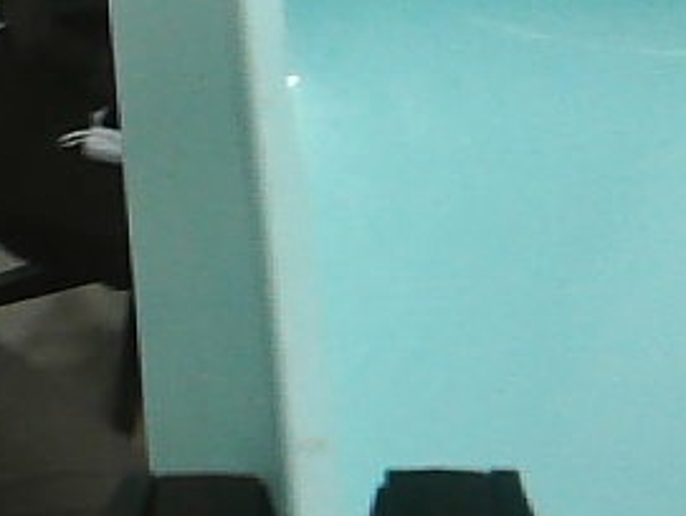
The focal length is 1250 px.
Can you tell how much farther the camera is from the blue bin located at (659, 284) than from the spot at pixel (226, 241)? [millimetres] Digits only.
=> 94
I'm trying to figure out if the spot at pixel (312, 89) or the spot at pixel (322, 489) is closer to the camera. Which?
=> spot at pixel (322, 489)
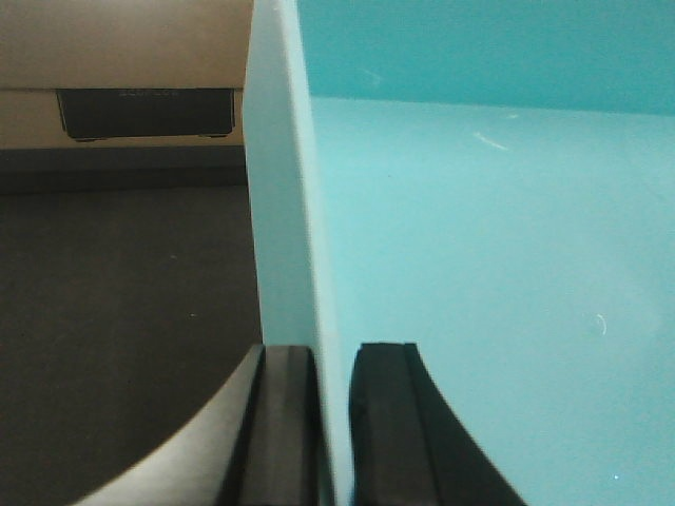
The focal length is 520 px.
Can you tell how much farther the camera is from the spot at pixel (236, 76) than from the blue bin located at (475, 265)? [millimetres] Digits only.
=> 543
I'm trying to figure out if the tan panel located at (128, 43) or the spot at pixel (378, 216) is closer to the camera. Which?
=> spot at pixel (378, 216)
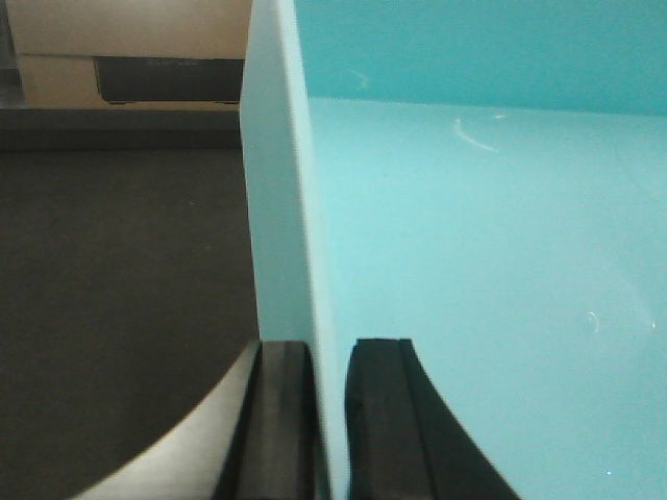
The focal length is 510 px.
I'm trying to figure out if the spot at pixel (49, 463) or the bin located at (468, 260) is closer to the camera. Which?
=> bin located at (468, 260)
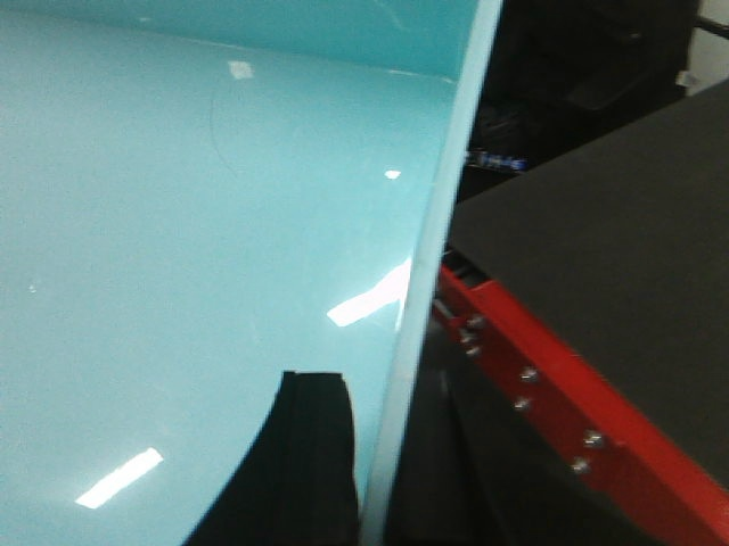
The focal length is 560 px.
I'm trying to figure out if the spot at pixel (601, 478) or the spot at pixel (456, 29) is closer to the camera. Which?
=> spot at pixel (456, 29)
